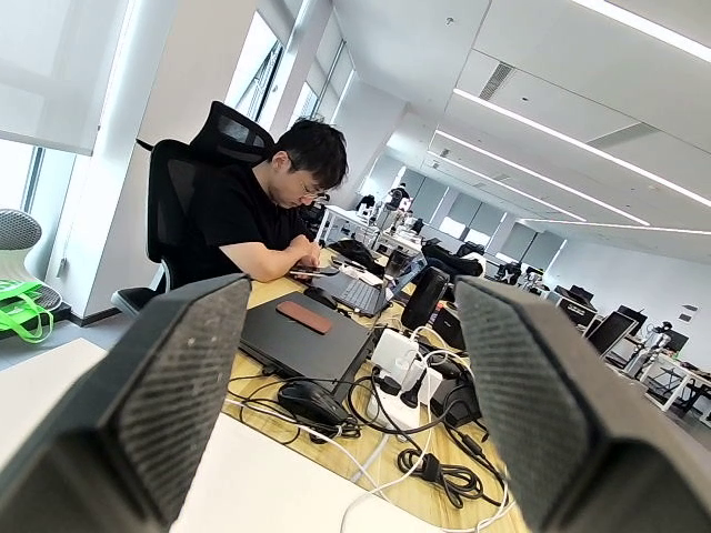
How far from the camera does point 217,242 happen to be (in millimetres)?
899

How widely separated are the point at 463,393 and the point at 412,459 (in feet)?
0.95

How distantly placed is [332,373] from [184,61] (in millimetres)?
1310

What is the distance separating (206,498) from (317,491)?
0.398ft

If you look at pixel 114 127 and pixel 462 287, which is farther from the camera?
pixel 114 127

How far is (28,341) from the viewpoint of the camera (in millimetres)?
1224

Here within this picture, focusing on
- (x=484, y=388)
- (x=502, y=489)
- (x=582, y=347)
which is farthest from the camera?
(x=502, y=489)

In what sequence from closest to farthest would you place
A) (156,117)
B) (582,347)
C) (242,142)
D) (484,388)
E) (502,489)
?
(582,347) < (484,388) < (502,489) < (242,142) < (156,117)

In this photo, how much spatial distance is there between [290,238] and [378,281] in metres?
0.49

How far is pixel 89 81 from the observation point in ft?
4.02

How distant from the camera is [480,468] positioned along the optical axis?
576 mm

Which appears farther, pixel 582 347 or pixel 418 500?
pixel 418 500

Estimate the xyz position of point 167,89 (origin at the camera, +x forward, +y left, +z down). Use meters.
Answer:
(1.243, 0.684, -0.684)

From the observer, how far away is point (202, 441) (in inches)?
2.93

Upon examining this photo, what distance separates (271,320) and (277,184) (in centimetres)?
45.0

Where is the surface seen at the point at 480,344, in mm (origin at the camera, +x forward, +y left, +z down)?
(83, -32, 17)

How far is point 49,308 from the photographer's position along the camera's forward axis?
4.350 ft

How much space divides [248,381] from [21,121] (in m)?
1.34

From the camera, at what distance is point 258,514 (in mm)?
336

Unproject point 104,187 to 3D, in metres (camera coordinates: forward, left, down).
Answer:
(1.281, 0.941, -0.333)

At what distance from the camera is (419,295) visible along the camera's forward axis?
1129 mm

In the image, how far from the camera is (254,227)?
3.149 feet

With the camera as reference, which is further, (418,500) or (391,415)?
(391,415)
